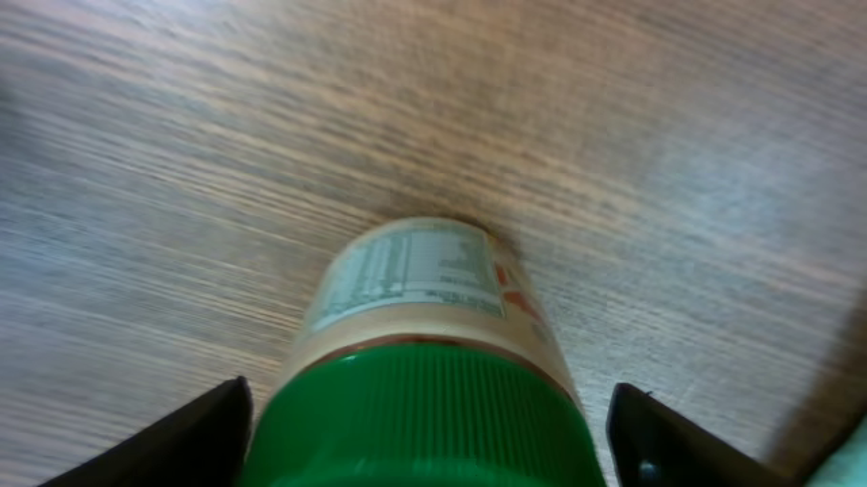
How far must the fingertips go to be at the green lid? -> 0.038 metres
